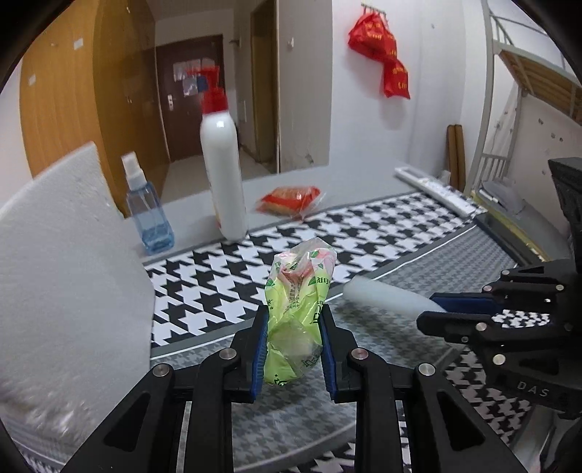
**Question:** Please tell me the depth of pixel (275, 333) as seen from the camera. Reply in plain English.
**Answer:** The camera is 10.3 centimetres from pixel (275, 333).

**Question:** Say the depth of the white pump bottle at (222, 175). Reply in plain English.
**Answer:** 20.6 centimetres, roughly.

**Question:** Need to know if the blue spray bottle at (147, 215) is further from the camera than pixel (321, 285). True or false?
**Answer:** true

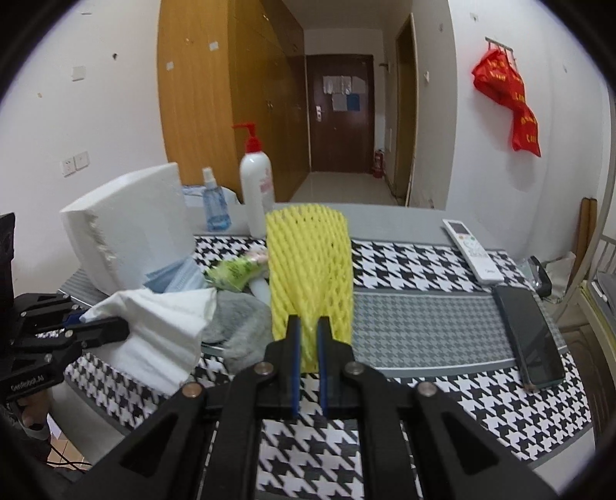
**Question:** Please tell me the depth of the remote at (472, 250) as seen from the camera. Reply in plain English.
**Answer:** The camera is 31.1 centimetres from the remote at (472, 250).

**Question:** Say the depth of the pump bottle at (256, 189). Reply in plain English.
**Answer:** 35.5 centimetres, roughly.

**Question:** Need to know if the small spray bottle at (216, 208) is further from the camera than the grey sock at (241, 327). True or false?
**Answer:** true

